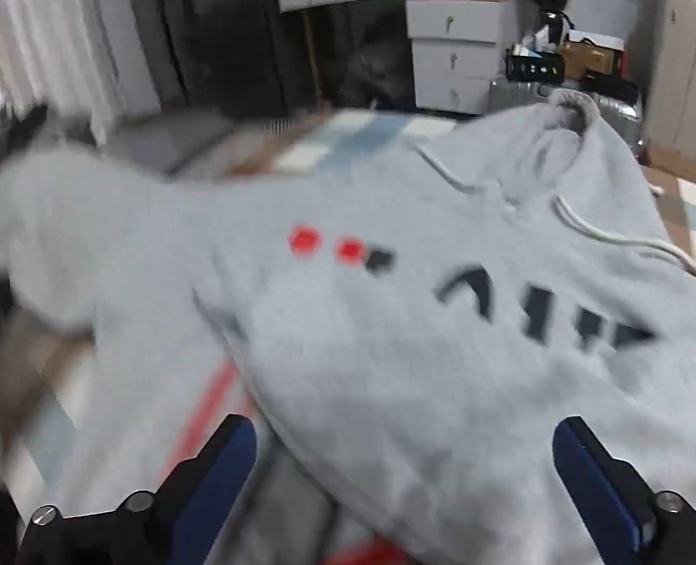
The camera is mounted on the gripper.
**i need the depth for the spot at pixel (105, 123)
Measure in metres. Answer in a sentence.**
It's roughly 2.119 m from the lens.

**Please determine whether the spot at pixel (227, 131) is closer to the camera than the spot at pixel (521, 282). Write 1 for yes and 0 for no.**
0

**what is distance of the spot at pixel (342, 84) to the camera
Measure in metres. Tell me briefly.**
Roughly 1.452 m.

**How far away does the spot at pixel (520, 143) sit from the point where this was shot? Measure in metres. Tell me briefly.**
0.356 m from the camera.

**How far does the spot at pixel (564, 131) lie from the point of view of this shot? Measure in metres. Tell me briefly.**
Looks like 0.368 m.

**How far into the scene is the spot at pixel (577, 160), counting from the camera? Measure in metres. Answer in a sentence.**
The spot at pixel (577, 160) sits about 0.316 m away.

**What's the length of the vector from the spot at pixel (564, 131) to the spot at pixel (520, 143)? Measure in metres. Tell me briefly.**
Somewhere around 0.071 m.

